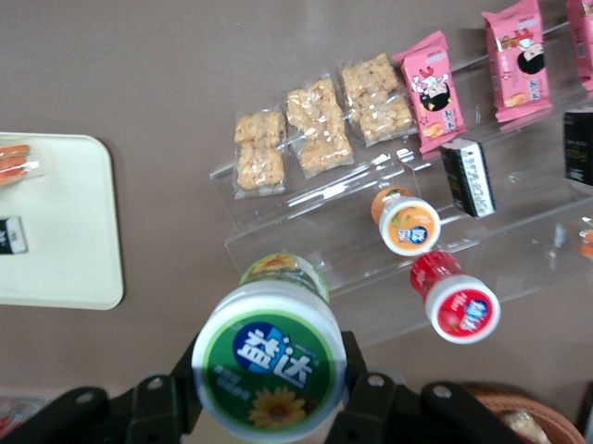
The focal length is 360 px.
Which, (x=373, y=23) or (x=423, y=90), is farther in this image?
(x=373, y=23)

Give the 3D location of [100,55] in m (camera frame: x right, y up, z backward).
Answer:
(-0.267, 0.223, -0.472)

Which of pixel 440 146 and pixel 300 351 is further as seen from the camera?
pixel 440 146

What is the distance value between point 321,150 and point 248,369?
344 millimetres

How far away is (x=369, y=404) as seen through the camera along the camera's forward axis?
9.3cm

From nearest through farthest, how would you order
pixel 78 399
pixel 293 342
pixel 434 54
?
pixel 78 399 → pixel 293 342 → pixel 434 54

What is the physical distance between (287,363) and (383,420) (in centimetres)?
4.7

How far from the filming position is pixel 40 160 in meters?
0.508

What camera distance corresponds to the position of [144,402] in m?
0.097

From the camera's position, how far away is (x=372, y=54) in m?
0.453

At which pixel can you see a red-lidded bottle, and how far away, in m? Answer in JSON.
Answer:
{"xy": [457, 301], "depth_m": 0.285}

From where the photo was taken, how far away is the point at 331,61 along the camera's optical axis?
458 mm

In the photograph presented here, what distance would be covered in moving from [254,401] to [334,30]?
45.0cm

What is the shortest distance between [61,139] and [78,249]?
0.164 meters

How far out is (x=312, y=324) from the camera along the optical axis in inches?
4.76

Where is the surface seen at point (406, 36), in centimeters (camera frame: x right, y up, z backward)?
(13.3, 23.5, -44.6)

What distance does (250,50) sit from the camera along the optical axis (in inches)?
18.10

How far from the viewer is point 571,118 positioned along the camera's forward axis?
364mm
